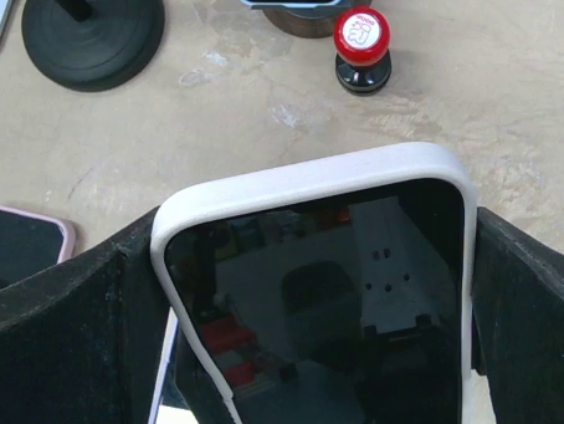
Which statement about distance from the camera is true: the red knob is nearer or the phone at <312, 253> is nearer? the phone is nearer
Assuming identical actual sizes, which would cover more pixels: the phone or the red knob? the phone
Assuming grippers parked at each side edge of the image and the closer one picks things up, will the left gripper pick up the taller stand at <92, 13>? yes
